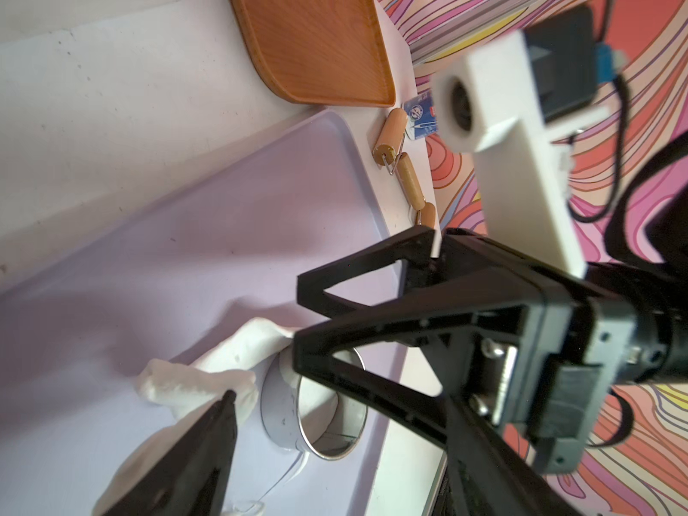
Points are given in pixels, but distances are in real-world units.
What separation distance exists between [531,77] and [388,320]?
0.323 ft

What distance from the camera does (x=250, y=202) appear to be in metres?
0.19

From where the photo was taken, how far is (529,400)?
0.11 metres

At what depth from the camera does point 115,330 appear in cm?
12.2

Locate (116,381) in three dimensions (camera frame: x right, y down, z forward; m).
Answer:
(-0.097, 0.049, 0.120)

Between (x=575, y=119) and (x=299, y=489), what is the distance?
0.25m

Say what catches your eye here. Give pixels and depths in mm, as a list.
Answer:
- dough scrap [209, 377]: 130 mm

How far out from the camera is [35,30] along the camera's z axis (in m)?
0.11

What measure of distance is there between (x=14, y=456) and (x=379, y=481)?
27.9 cm

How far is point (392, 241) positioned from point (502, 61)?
87 millimetres

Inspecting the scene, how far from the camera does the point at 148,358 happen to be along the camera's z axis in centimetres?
13.1

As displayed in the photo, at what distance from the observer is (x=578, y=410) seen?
11.1 cm

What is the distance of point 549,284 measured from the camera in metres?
0.11

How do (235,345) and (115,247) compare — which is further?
(235,345)

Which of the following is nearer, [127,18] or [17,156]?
[17,156]

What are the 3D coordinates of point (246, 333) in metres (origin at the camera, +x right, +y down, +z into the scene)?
(-0.056, 0.040, 0.164)

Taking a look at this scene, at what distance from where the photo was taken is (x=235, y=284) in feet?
0.57

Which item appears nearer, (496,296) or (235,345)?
(496,296)
